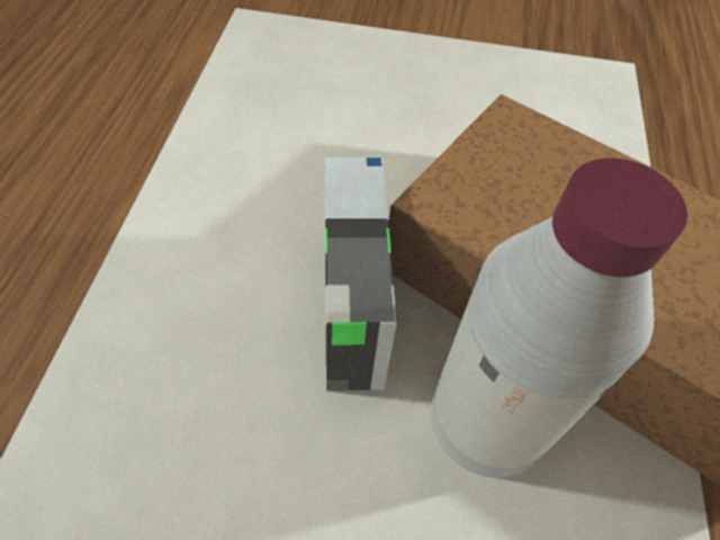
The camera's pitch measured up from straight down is 35 degrees.
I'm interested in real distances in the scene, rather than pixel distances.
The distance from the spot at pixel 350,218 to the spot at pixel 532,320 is 10.9 centimeters.
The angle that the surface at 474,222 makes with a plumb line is 90 degrees.
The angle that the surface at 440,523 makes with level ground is 0 degrees.
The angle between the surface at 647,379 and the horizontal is 90 degrees.
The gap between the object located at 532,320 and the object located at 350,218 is 2.4 centimeters.
